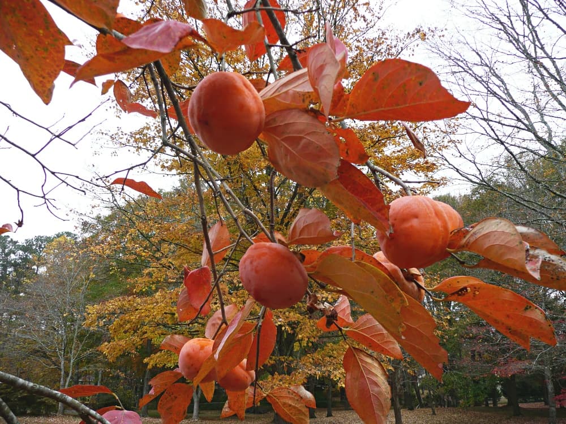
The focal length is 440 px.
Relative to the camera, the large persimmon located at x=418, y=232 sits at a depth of 39.4 centimetres.
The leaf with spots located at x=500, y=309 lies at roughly 42.7 centimetres from the camera.
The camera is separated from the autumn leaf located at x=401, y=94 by 34.8 centimetres.
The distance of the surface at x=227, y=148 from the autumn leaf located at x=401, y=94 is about 14.7 centimetres.
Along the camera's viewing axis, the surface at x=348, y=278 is 38.4 centimetres out.
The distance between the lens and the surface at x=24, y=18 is 31.2 centimetres.
